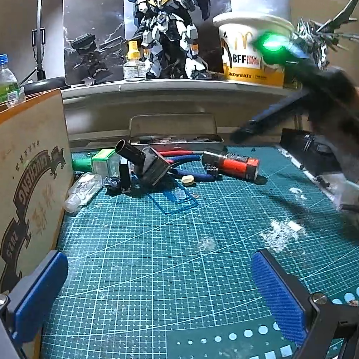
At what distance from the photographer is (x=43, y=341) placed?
0.116 m

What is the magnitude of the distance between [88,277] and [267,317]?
168mm

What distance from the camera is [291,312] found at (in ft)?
0.224

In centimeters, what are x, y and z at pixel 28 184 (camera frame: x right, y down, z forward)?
(-13.4, 0.3, 16.4)

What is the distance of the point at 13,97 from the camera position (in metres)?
0.285

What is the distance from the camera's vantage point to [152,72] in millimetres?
462

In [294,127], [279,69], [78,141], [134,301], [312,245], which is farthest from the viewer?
[294,127]

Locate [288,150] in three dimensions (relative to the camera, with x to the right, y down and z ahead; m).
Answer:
(0.257, -0.069, 0.470)

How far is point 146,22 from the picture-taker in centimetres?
41.0

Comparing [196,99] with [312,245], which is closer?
[312,245]

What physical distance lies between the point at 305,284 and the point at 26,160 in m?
0.290

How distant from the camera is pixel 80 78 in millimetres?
407

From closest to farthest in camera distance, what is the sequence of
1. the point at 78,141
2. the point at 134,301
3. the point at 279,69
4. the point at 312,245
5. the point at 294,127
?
1. the point at 134,301
2. the point at 312,245
3. the point at 279,69
4. the point at 78,141
5. the point at 294,127

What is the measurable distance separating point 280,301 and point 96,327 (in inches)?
5.58

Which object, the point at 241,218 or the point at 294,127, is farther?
the point at 294,127

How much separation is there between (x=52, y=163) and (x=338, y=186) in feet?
1.497

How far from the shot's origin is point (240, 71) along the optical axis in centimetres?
38.7

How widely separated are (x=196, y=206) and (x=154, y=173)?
0.077 m

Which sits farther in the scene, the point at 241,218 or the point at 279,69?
the point at 279,69

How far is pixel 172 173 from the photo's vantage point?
0.356 meters

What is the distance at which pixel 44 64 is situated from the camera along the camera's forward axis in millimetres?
415

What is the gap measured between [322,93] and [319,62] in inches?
10.64

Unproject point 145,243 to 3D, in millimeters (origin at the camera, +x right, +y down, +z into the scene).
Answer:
(-37, 68, 230)
